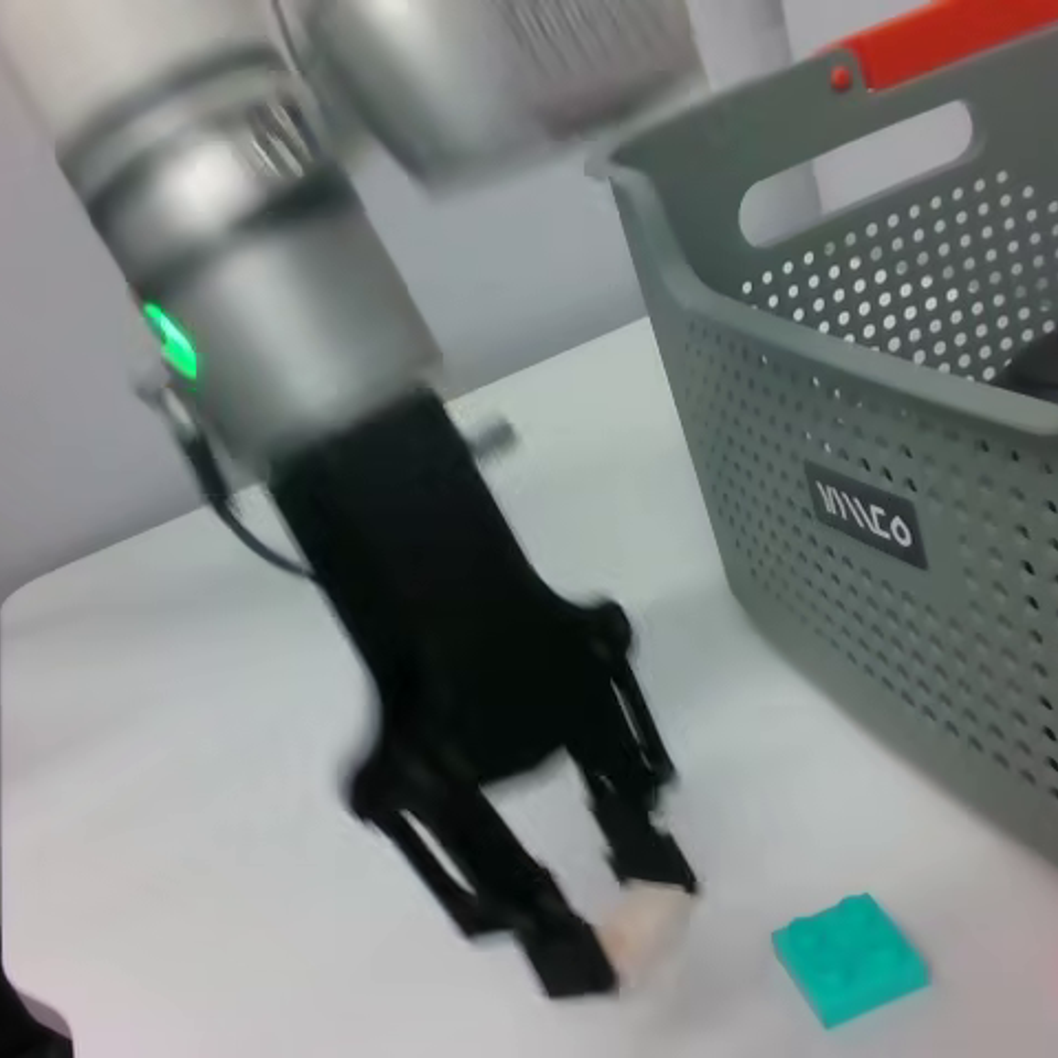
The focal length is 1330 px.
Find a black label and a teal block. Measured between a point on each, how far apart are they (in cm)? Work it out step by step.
Black label: at (882, 519), depth: about 37.9 cm
Teal block: at (847, 957), depth: about 37.5 cm
Offset across the image: about 12.3 cm
Depth offset = 37.9 - 37.5 = 0.4 cm
Total distance = sqrt(offset across the image^2 + depth offset^2) = sqrt(12.3^2 + 0.4^2) = 12.3 cm
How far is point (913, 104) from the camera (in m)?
0.537
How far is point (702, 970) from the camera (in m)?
0.400
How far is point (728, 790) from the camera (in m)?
0.464
